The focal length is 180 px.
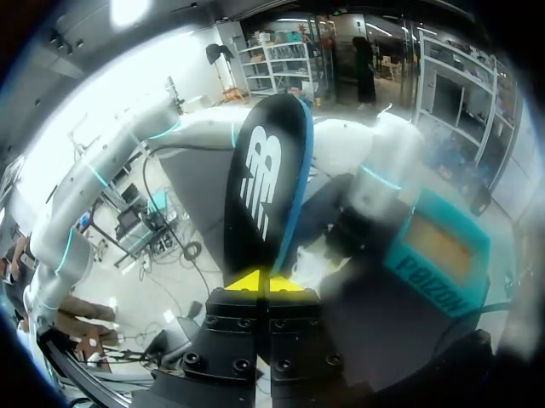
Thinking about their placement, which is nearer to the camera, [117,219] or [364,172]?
[364,172]

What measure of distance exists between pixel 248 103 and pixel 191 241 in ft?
12.876

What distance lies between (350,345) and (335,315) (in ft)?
0.377

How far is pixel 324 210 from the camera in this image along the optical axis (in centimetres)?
68.6

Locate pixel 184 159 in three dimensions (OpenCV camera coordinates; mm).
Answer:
(-618, -352, 1222)

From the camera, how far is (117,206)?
1.542 m

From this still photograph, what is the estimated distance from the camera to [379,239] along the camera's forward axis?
0.550m

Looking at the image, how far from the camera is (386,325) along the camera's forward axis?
0.364 m

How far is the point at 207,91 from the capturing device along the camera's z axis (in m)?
3.908

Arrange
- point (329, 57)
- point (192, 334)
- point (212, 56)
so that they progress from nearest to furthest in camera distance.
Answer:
point (192, 334) → point (329, 57) → point (212, 56)

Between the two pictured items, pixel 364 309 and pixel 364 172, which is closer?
pixel 364 172

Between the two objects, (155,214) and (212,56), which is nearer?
(155,214)

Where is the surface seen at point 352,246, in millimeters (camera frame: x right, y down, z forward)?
(178, 83, 338)

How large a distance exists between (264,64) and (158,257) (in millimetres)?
4781

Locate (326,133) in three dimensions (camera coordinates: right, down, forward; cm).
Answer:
(9.7, -11.8, 26.2)

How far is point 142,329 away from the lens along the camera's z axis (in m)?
1.120

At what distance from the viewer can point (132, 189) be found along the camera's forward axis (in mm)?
1914

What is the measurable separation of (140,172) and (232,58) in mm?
3775

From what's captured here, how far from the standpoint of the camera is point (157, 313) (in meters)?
1.231

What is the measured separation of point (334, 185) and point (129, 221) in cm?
198.2

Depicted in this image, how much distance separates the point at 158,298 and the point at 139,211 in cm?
115.4

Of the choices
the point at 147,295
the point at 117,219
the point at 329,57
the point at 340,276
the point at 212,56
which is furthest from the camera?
the point at 212,56

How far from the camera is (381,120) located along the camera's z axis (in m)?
0.235
